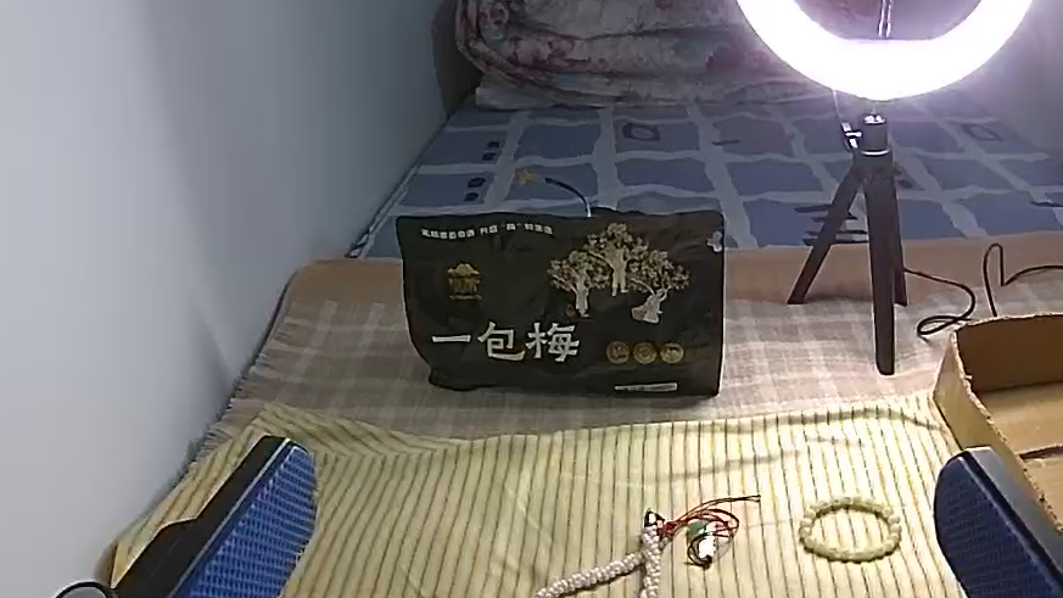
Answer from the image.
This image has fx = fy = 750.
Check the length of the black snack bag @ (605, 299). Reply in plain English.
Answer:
Based on the photo, the length of the black snack bag @ (605, 299) is estimated at 23.7 centimeters.
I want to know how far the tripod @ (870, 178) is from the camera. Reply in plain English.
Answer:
The camera is separated from the tripod @ (870, 178) by 57.9 centimeters.
